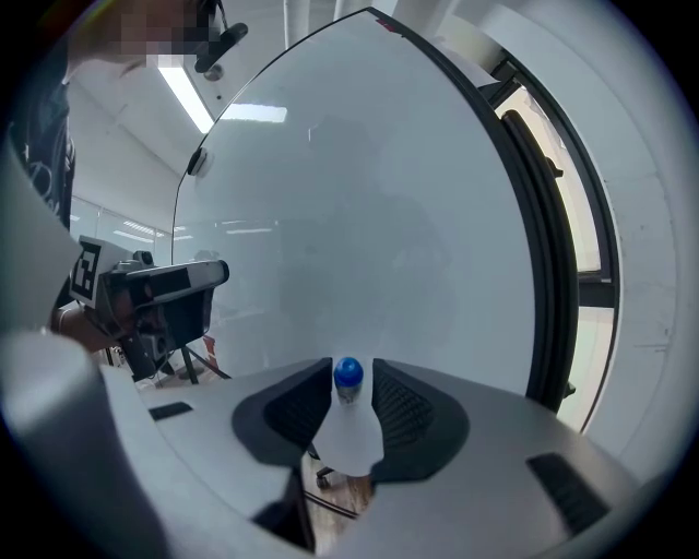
Query: Find the distance between the board at (360, 195) and the camera. Answer in cm. A rough figure will do.
Result: 15
